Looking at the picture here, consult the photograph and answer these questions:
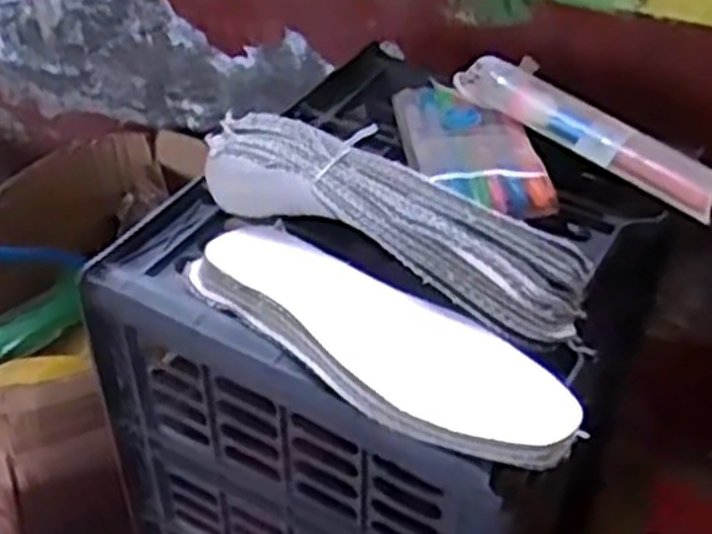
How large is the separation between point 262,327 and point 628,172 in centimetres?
27.3

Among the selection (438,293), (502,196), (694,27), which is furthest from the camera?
(694,27)

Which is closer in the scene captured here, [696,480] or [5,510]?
[5,510]

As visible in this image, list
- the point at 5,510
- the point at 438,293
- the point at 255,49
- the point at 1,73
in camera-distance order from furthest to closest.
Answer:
the point at 1,73 > the point at 255,49 > the point at 5,510 > the point at 438,293

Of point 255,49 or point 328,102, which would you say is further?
point 255,49

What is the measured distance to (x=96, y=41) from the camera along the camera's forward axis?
1.035 meters

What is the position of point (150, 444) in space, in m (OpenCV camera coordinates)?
(-0.138, 0.120, 0.632)

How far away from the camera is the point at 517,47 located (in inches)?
32.00

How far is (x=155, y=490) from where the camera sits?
67.0 centimetres

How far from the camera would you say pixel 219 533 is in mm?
662

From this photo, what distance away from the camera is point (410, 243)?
1.650ft

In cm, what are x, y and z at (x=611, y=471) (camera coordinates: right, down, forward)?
(26.4, 21.1, 95.2)

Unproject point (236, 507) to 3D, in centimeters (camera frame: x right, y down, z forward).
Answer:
(-8.1, 16.3, 63.2)

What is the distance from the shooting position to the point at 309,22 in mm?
897

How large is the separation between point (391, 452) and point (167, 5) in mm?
639

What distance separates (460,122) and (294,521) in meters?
0.294

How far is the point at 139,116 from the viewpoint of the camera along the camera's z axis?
1067 millimetres

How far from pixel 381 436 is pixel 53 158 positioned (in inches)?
27.81

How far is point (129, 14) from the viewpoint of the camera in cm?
98.9

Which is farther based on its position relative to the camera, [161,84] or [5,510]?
[161,84]

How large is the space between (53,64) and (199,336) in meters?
0.664

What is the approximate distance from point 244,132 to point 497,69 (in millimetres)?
208

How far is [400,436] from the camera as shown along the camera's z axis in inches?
17.96
